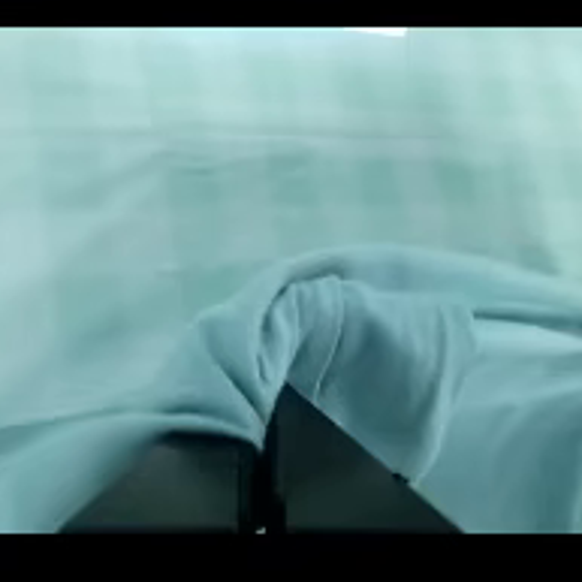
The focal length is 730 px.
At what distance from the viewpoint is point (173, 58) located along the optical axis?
0.46 m

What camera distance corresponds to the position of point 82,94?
0.42 meters

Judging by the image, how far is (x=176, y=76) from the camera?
45.6cm

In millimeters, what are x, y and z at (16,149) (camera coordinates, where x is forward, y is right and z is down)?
(398, -152, -79)

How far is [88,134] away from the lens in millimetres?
419

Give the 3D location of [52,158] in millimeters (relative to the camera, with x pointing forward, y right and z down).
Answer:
(406, -134, -75)

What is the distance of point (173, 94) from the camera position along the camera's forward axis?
0.45 meters

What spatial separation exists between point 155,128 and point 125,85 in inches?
1.23

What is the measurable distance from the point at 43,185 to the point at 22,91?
0.187 feet

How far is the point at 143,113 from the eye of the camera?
439mm

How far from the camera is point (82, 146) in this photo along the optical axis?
41.6 centimetres

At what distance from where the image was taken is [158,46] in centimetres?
45.5

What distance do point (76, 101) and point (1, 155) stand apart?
57 millimetres

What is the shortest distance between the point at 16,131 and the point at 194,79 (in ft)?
0.39

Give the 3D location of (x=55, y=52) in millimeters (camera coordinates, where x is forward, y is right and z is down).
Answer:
(422, -138, -140)

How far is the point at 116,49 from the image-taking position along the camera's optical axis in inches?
17.36
